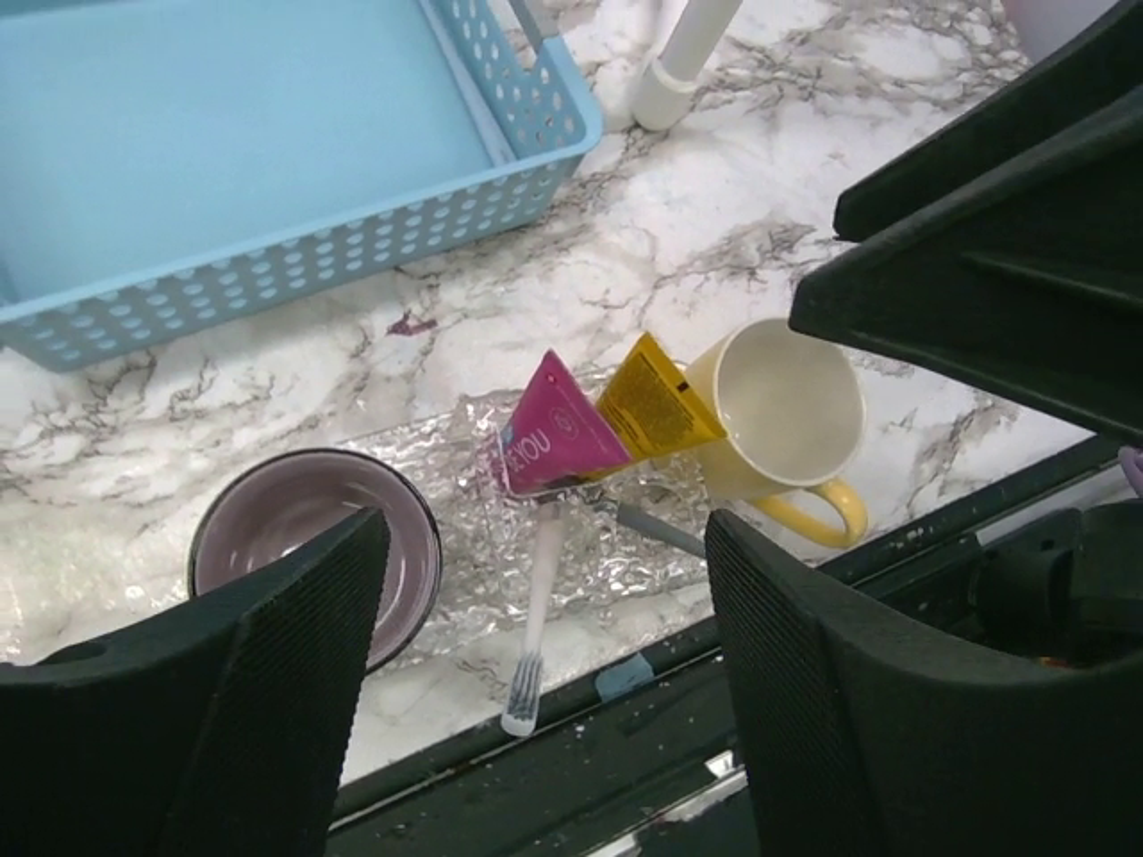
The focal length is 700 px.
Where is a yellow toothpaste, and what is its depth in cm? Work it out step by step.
Location: (649, 402)
Edge pixels: (619, 367), (683, 448)
Apparent size = sqrt((683 - 619)**2 + (448 - 367)**2) = 103 px
True size ~ 4.0 cm
Depth = focal length * true size / apparent size = 700 * 4.0 / 103 = 27.2 cm
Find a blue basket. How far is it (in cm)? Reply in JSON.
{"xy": [216, 161], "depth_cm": 37.3}
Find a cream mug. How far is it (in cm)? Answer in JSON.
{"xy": [783, 391], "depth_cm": 36.9}
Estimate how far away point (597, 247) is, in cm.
43.1
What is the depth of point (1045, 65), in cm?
16.6
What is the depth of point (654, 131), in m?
0.463
